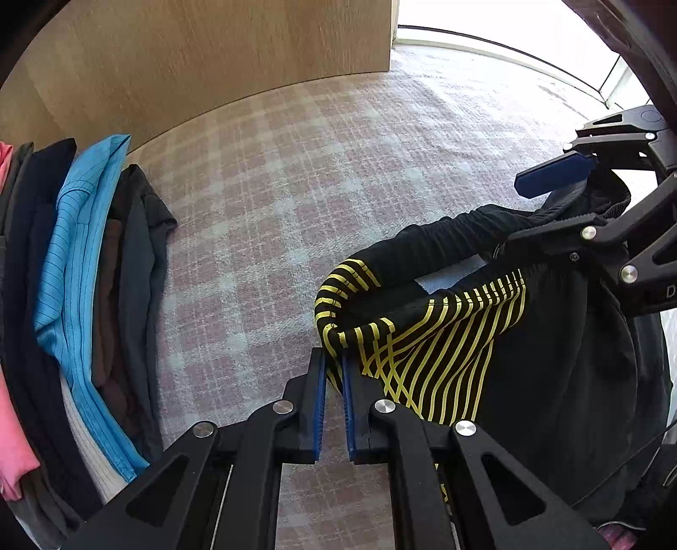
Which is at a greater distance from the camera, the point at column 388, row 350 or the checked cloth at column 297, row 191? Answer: the checked cloth at column 297, row 191
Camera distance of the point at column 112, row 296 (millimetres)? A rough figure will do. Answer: approximately 125 millimeters
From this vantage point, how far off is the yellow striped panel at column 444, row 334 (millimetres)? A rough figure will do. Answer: approximately 129 millimeters
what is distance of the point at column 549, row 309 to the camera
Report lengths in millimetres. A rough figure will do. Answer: approximately 135 millimeters
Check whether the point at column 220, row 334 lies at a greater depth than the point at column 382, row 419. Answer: yes
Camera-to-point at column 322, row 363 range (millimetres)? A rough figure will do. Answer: approximately 104 millimeters
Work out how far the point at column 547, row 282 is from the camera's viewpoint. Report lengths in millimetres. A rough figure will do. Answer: approximately 140 millimeters
